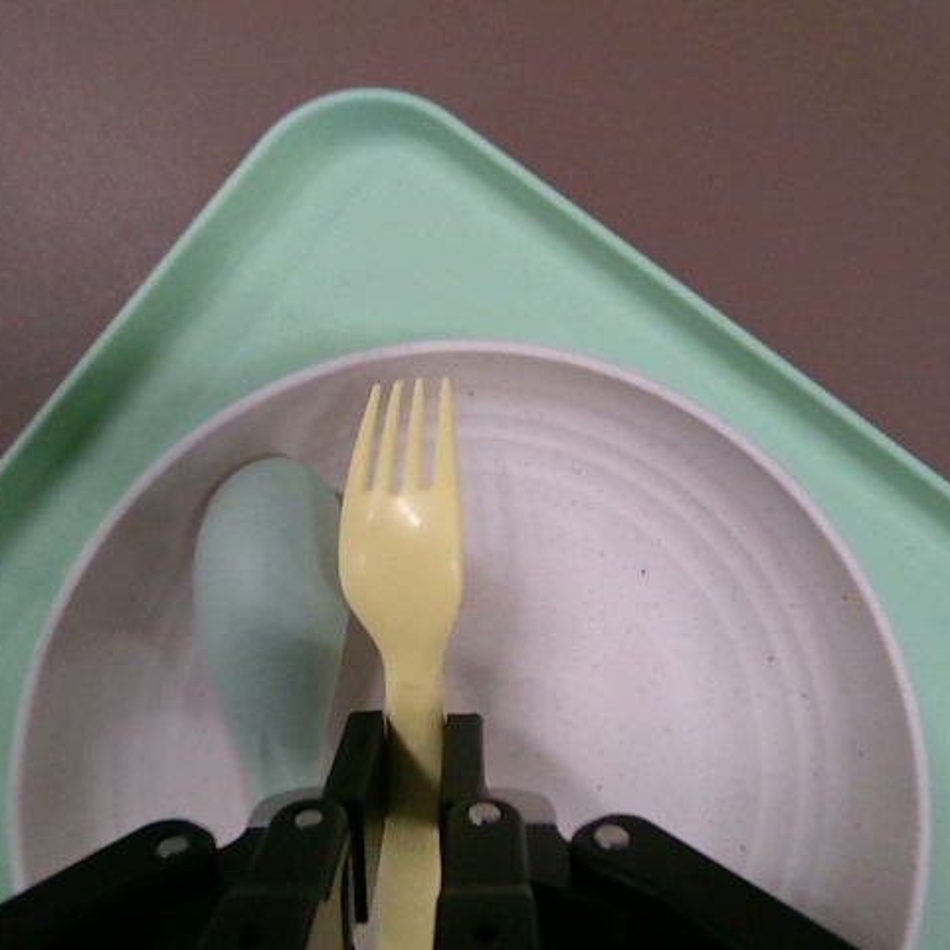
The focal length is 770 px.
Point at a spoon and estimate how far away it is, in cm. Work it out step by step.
Location: (270, 604)
Opposite edges: (198, 633), (344, 622)
Apparent size = sqrt((344 - 198)^2 + (633 - 622)^2) = 146 px
Real size: about 3.1 cm
Depth = focal length * real size / apparent size = 770 * 3.1 / 146 = 16.3 cm
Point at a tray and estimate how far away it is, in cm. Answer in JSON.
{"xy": [375, 226], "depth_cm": 19.7}
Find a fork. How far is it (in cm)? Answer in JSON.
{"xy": [402, 525], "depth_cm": 14.9}
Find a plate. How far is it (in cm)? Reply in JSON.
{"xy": [673, 654], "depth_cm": 18.3}
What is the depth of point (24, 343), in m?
0.198
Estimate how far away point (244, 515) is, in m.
0.164
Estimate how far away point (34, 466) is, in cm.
18.4
